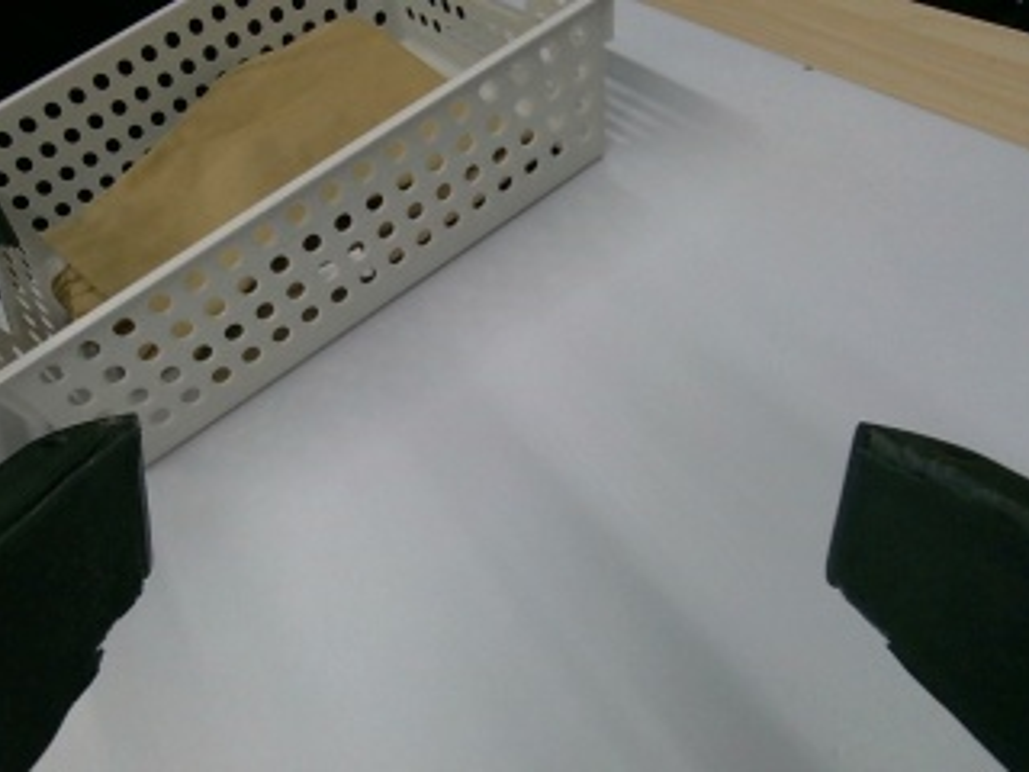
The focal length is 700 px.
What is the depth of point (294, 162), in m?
0.36
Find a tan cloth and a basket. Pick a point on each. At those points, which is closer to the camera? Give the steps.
Tan cloth: at (319, 88), depth ~ 39.0 cm
Basket: at (245, 303), depth ~ 27.4 cm
Depths: 27.4 < 39.0
Closer: basket
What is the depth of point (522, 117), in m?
0.29
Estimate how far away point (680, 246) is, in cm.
29.4
